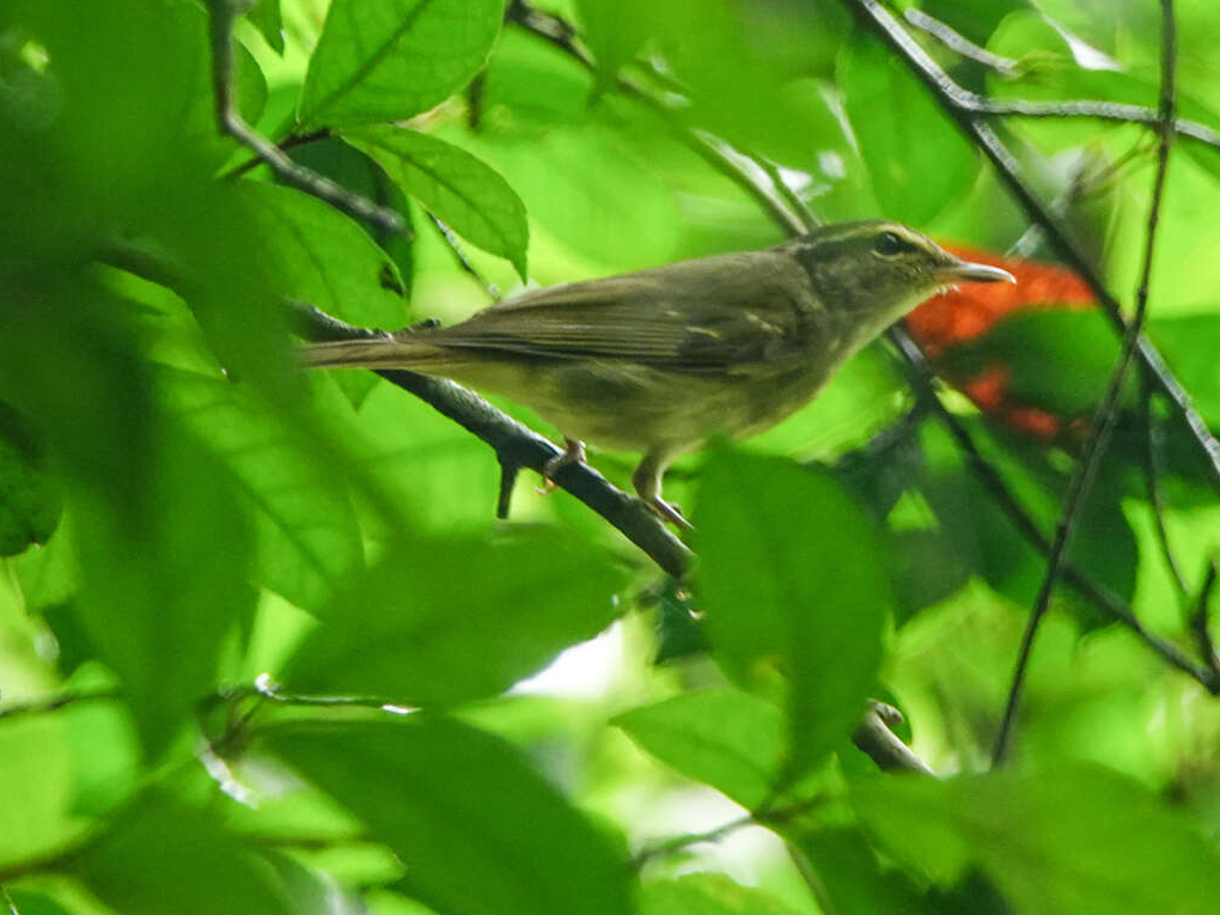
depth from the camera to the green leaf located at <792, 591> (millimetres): 324
